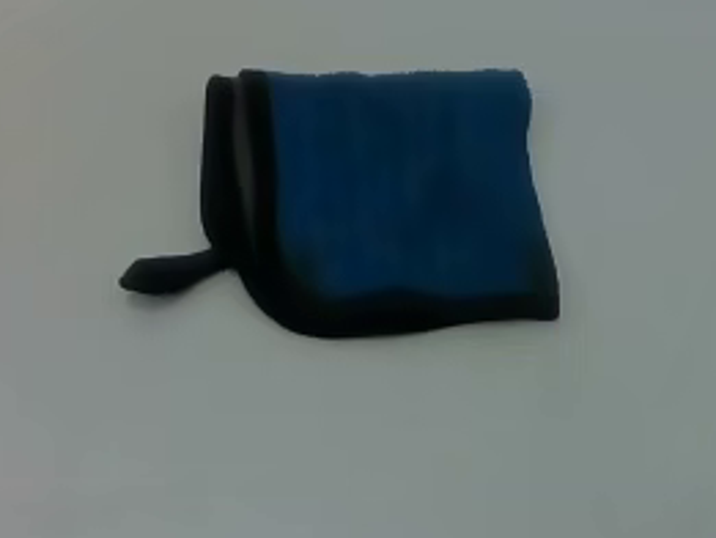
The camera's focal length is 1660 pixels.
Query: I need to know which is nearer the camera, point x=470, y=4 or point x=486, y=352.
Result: point x=486, y=352
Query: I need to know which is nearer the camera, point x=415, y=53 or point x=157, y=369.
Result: point x=157, y=369
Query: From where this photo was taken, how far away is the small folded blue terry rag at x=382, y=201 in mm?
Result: 589
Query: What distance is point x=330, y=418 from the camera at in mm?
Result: 549
